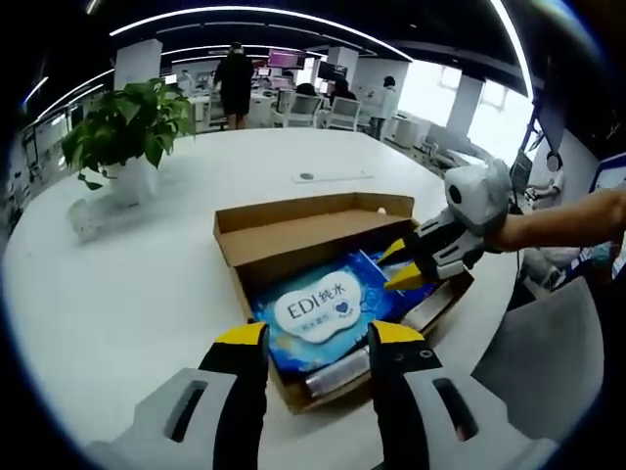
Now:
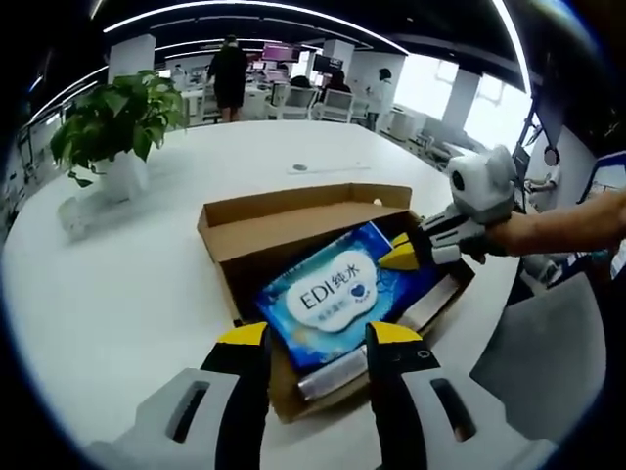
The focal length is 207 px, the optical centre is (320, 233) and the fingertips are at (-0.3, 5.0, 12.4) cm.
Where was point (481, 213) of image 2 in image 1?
[479, 227]
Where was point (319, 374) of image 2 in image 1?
[325, 372]
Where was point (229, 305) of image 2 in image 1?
[244, 306]
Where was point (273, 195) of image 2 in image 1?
[282, 203]
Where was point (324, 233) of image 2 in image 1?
[332, 240]
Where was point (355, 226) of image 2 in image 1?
[361, 234]
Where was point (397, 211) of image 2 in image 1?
[400, 219]
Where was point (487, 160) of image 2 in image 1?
[484, 173]
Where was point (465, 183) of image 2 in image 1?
[462, 196]
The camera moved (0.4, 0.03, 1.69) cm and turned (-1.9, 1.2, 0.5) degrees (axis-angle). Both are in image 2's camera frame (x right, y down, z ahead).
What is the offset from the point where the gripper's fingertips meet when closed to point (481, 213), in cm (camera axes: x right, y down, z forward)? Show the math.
In image 1: (479, 227)
Lens distortion: too large to triangulate
Estimated depth: about 16.4 cm
Right of the camera: about 16.5 cm
Down from the camera: about -2.0 cm
Offset = (right, down, depth) - fingertips = (16.5, -2.0, 16.4) - (-0.3, 5.0, 12.4) = (16.8, -7.0, 4.0) cm
Between the fingers? no
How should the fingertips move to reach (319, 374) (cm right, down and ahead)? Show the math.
In image 1: (325, 372)
Lens distortion: noticeable, but triangulation still works here
With the camera's turn undone = (325, 372) rotated by (1.9, -1.2, -0.5) degrees = (322, 362)
Parallax in y = 362 - 374 = -12 px
Pixels from centre = 362 - 233 = 129 px
Depth = (focal length * move down - pixels from centre * move ahead) / parallax = (207 * 0.03 - 129 * 1.69) / (-12) = (6.21 - 218.01) / (-12) = -211.8 / (-12) = 17.7 cm
Right of the camera: about -0.1 cm
Down from the camera: about 14.5 cm
Offset = (right, down, depth) - fingertips = (-0.1, 14.5, 17.7) - (-0.3, 5.0, 12.4) = (0.2, 9.5, 5.3) cm
Between the fingers? no
